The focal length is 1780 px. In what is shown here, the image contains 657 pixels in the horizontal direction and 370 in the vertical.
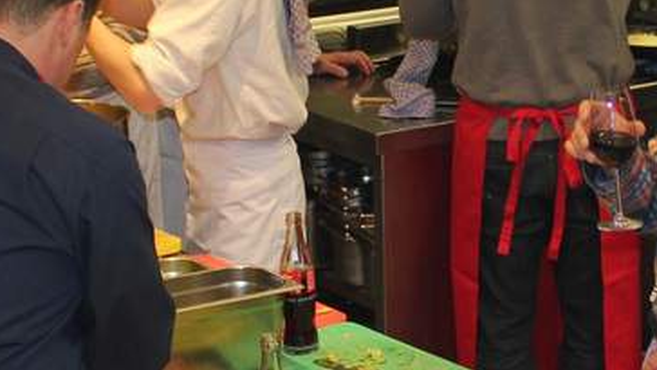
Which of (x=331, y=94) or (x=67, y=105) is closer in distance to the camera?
(x=67, y=105)

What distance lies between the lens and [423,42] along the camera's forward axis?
491cm

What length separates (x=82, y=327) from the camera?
253cm

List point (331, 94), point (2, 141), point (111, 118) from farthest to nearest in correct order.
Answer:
point (331, 94) > point (111, 118) > point (2, 141)

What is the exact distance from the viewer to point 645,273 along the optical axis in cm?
493

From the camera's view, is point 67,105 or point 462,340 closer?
point 67,105

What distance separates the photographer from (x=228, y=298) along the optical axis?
3212mm

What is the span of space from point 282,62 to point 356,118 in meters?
0.94

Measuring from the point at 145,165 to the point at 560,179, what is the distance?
4.34ft

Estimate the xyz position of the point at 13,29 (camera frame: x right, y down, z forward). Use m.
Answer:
(-0.44, -0.22, 2.51)

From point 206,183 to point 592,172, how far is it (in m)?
1.29

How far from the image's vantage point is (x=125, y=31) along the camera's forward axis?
4934 millimetres

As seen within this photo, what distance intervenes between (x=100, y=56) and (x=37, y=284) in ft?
5.01

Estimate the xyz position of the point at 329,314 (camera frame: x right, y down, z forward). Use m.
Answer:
(0.00, 0.26, 3.61)

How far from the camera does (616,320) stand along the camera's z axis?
4.64 meters

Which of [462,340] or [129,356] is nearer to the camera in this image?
[129,356]

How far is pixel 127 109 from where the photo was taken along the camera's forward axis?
4.75 m

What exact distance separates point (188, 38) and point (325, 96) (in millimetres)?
1430

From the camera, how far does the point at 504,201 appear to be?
15.2ft

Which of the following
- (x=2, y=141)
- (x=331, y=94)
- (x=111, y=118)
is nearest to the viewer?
(x=2, y=141)

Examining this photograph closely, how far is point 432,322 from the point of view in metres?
5.11

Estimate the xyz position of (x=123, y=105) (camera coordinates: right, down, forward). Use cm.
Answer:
(-58, -22, 506)

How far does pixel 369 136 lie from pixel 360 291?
1.76 ft
